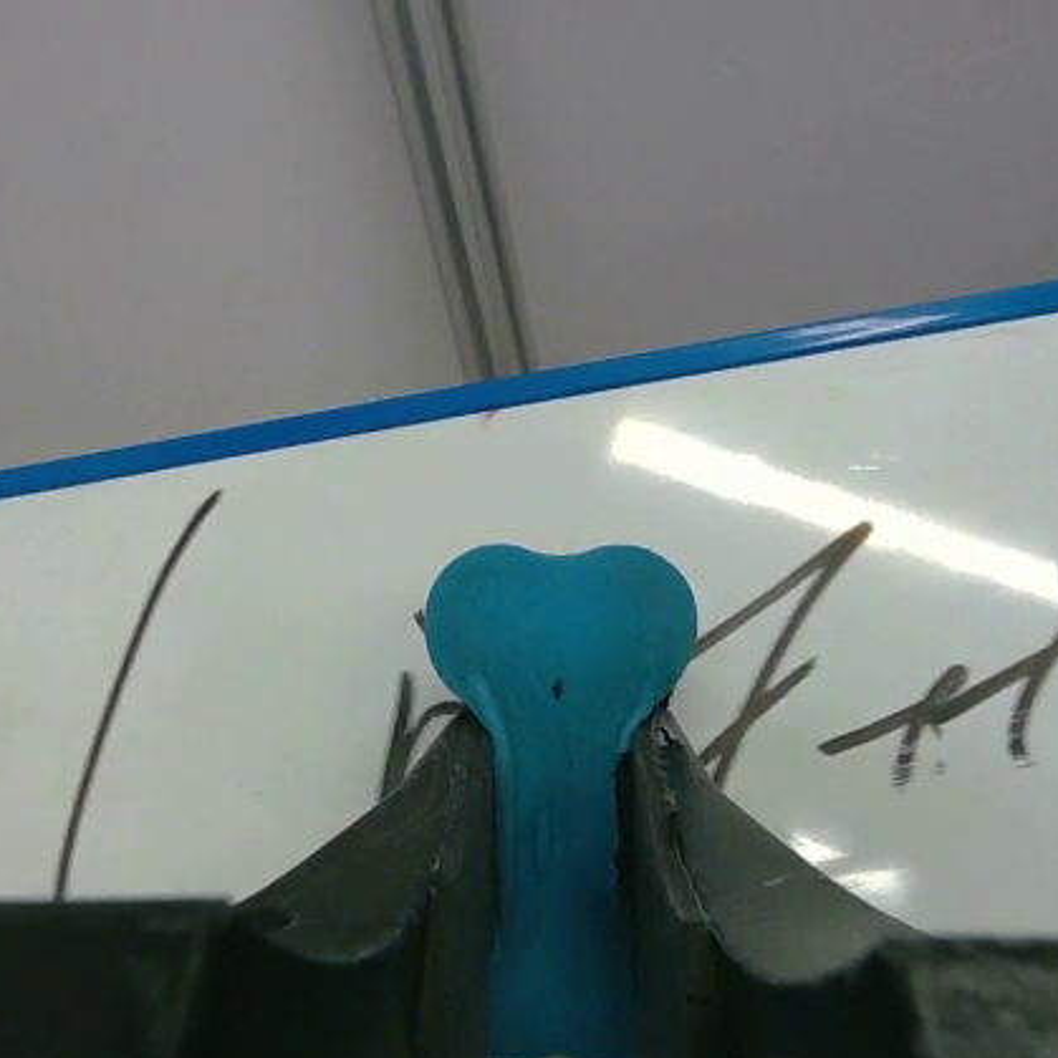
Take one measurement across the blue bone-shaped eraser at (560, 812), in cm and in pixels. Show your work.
Real size ≈ 6.1 cm
Edges: (560, 556), (560, 1054)
Apparent size = 1054 - 556 = 498 px
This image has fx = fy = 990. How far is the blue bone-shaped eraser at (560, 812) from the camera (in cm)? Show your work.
Distance = focal length * real size / apparent size = 990 * 6.1 / 498 = 12.1 cm
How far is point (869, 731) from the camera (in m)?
0.159
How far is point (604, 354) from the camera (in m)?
0.521
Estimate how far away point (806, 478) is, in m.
0.169
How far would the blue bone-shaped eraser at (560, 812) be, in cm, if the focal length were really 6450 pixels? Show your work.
Distance = focal length * real size / apparent size = 6450 * 6.1 / 498 = 79.0 cm
